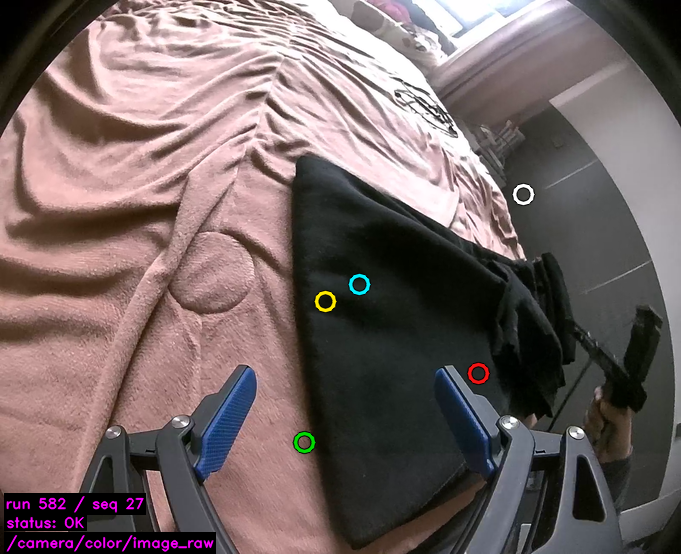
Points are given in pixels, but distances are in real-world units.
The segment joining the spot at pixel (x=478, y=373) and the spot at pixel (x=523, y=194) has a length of 167.1 cm.
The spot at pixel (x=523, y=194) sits 131.1 cm from the camera.
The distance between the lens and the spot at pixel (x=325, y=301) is 16.4 cm.
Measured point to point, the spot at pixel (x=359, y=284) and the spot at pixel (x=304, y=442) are 10.8 cm apart.
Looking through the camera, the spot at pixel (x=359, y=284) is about 17.9 cm away.
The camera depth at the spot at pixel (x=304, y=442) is 13.4 cm.
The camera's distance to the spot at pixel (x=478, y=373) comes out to 22.1 cm.
